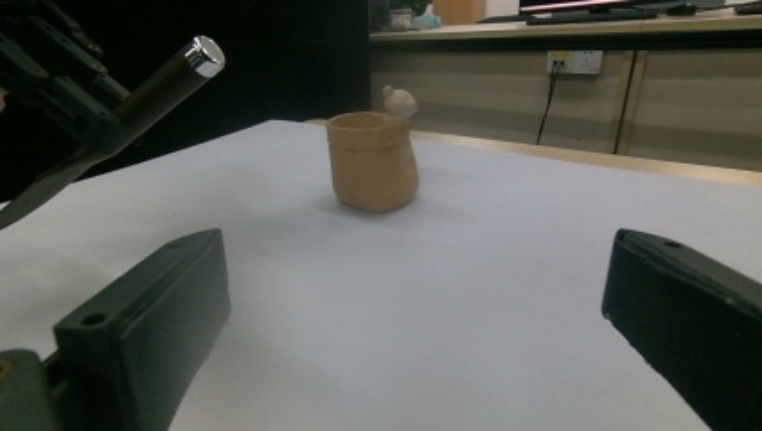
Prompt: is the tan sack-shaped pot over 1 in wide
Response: yes

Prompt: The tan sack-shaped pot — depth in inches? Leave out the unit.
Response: 13.4

